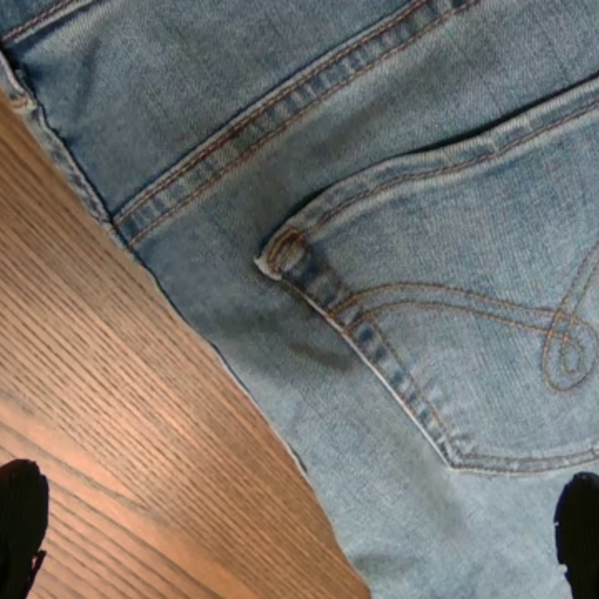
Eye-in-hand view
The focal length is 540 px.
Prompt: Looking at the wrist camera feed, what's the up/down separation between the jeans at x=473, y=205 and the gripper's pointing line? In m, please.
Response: 0.019 metres up.

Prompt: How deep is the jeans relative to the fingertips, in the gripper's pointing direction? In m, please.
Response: Around 0.114 metres.

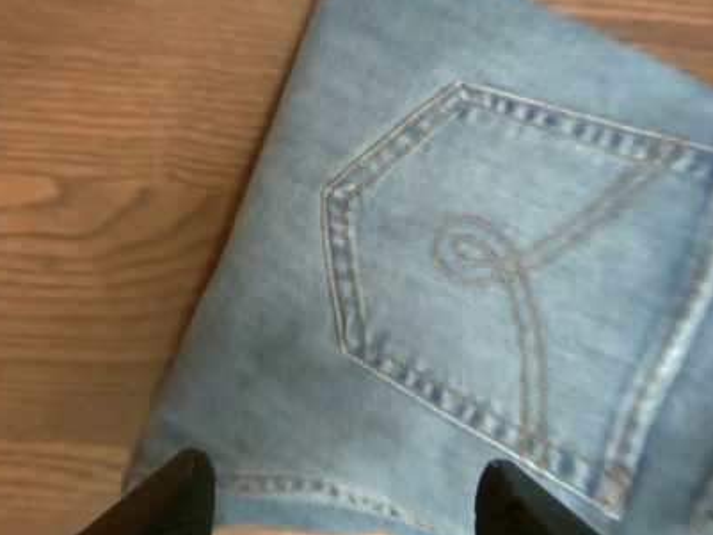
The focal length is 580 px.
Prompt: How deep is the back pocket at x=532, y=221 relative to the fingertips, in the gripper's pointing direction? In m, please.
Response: Around 0.177 metres.

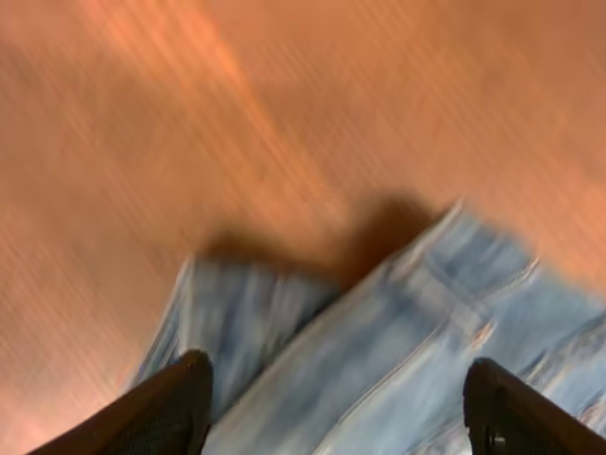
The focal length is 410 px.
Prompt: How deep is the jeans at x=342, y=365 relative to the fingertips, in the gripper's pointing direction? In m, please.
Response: Around 0.070 metres.

